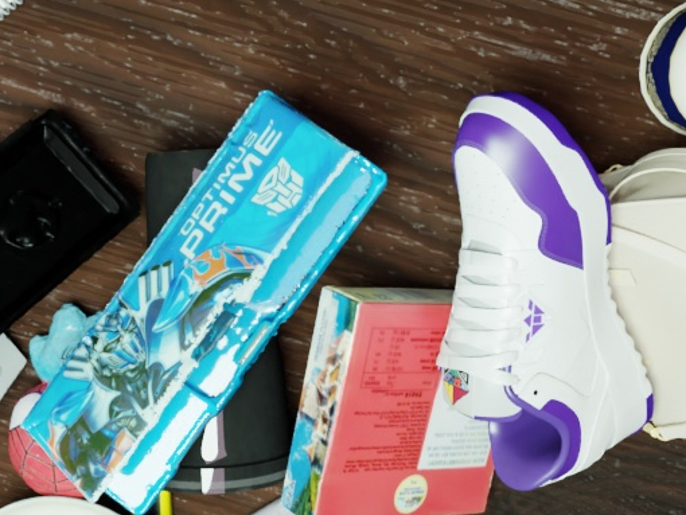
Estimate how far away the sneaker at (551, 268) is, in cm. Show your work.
Edge pixels: (481, 94), (569, 476)
True span parallel to the image plane: about 22.3 cm
Span in the image = sqrt((569 - 481)^2 + (476 - 94)^2) = 392 px
Focal length: about 1230 px
Depth = focal length * true span / span in the image = 1230 * 22.3 / 392 = 70.0 cm
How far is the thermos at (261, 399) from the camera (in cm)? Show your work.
Edge pixels: (200, 149), (231, 493)
True span parallel to the image plane: about 21.9 cm
Span in the image = sqrt((231 - 200)^2 + (493 - 149)^2) = 345 px
Depth = focal length * true span / span in the image = 1230 * 21.9 / 345 = 78.1 cm
